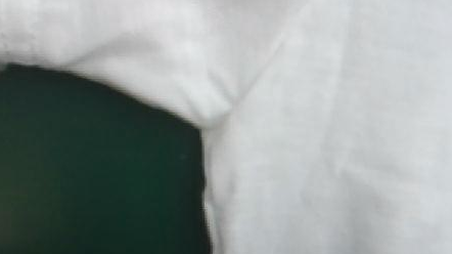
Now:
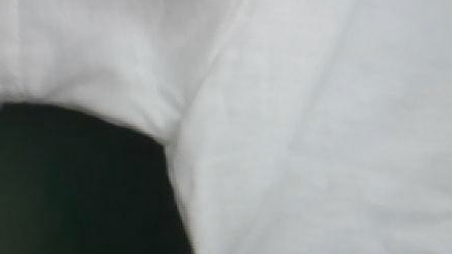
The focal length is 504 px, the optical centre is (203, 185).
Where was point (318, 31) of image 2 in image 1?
[426, 16]
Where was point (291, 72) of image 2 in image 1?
[388, 68]
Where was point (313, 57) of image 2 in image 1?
[417, 50]
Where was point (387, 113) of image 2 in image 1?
out of view
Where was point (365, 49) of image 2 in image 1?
out of view
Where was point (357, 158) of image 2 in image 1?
out of view
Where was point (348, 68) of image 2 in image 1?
out of view
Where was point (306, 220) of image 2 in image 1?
out of view
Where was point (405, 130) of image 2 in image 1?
out of view
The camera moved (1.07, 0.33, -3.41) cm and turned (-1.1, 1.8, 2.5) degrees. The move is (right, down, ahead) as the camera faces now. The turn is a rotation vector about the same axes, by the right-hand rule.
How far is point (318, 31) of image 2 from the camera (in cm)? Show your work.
In image 1: (426, 16)
Lens distortion: small
Without the rotation = (426, 16) rotated by (1.1, -1.8, -2.5) degrees = (401, -2)
Disparity in x = 401 − 318 = 83 px
Pixels from centre = 401 − 203 = 198 px
Depth = (focal length × move right − pixels from centre × move ahead) ÷ disparity = (504 × 1.07 − 198 × (-3.41)) ÷ 83 = (539.28 − (-675.18)) ÷ 83 = 1214.46 ÷ 83 = 14.6 cm
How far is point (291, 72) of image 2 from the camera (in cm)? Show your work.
In image 1: (388, 68)
Lens distortion: small
Without the rotation = (388, 68) rotated by (1.1, -1.8, -2.5) degrees = (366, 51)
Disparity in x = 366 − 291 = 75 px
Pixels from centre = 366 − 203 = 163 px
Depth = (focal length × move right − pixels from centre × move ahead) ÷ disparity = (504 × 1.07 − 163 × (-3.41)) ÷ 75 = (539.28 − (-555.83)) ÷ 75 = 1095.11 ÷ 75 = 14.6 cm
